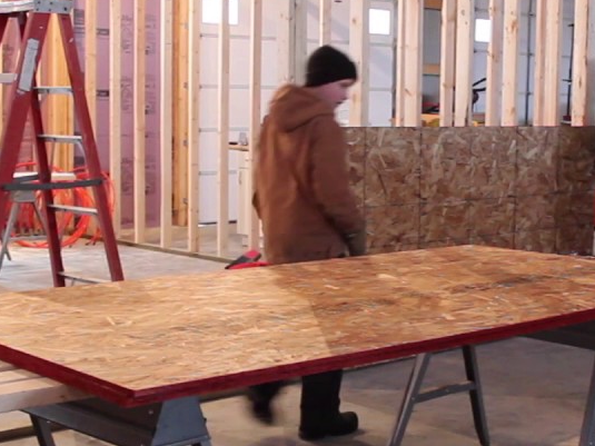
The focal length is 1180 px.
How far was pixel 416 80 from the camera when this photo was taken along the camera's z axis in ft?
21.9

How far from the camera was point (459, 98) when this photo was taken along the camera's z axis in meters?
6.93

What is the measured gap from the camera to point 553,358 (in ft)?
20.8

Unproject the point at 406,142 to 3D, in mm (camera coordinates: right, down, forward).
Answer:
(609, -446, 6570)

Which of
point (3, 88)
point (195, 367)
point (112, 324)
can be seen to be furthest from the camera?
point (3, 88)

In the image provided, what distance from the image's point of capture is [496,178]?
710 centimetres

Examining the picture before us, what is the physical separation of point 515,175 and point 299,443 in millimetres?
3014

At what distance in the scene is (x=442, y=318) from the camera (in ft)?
10.4

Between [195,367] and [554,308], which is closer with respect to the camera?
[195,367]

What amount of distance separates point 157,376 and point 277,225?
2.13m

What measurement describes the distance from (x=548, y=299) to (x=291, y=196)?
1298mm

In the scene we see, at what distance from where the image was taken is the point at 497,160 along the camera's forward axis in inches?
279

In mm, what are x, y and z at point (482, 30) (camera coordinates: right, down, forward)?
(2701, -2813, 17201)

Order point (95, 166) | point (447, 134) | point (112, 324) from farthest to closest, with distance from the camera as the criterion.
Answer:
point (447, 134) → point (95, 166) → point (112, 324)

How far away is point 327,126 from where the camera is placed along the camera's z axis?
14.3 ft

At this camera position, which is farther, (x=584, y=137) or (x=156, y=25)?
(x=156, y=25)

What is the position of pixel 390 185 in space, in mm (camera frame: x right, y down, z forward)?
(518, -209, 6520)

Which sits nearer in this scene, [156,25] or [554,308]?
[554,308]

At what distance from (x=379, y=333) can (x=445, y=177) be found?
155 inches

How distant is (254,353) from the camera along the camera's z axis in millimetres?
2701

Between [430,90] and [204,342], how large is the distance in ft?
44.3

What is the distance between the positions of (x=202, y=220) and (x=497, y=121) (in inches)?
217

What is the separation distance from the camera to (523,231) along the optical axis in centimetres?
729
